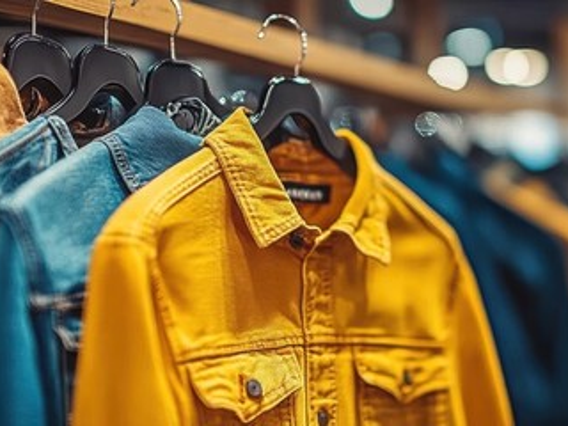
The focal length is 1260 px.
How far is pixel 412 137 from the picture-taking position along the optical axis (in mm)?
2617

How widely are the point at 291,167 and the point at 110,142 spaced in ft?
1.40

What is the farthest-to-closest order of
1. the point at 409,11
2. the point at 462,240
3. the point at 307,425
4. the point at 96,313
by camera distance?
the point at 409,11 → the point at 462,240 → the point at 307,425 → the point at 96,313

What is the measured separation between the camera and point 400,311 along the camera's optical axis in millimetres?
1749

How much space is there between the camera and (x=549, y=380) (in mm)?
2777

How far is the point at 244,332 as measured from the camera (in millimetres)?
1525

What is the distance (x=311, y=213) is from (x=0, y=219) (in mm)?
664

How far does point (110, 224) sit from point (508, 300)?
1475mm

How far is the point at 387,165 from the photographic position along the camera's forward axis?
2.29 metres

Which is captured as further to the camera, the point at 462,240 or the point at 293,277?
the point at 462,240

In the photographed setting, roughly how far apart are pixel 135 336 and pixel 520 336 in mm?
1430

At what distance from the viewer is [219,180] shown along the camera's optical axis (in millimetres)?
1507

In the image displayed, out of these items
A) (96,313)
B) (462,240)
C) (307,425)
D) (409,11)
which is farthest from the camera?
(409,11)

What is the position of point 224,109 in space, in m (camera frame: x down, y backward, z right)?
(-0.15, -1.78, -0.08)

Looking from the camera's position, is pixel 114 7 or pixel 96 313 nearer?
pixel 96 313

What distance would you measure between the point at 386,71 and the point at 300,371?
1289mm

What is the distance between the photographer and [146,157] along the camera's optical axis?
150 centimetres

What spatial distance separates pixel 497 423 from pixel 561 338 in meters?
0.97

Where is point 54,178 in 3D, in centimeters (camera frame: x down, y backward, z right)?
(-4, -135, -24)

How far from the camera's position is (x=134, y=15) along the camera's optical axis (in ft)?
5.67

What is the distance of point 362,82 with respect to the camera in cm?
262

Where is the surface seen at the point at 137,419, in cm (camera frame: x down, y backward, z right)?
(22, -133, -15)
